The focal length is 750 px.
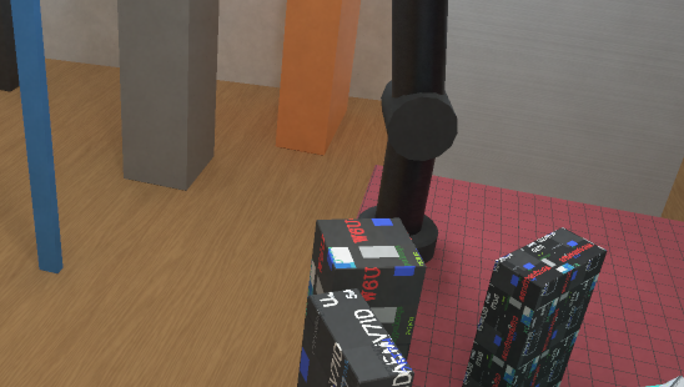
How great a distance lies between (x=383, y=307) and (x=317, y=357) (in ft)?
0.254

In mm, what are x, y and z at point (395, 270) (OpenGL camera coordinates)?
(39, -57, -560)

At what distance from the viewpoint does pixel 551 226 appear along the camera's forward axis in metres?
1.026

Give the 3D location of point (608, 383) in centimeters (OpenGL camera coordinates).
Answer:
(26.3, -18.9, -76.3)

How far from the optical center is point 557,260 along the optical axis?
63.8cm

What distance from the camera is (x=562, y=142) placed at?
1.770 m

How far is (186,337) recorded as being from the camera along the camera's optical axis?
1995mm

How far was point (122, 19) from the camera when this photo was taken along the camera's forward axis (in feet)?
7.904

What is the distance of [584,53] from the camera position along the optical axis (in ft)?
5.471

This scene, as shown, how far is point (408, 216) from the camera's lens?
88.0 cm

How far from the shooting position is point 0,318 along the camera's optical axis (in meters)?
1.965

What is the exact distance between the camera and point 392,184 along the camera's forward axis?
2.840 feet

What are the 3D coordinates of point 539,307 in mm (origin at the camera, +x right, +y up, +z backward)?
(158, -92, -616)
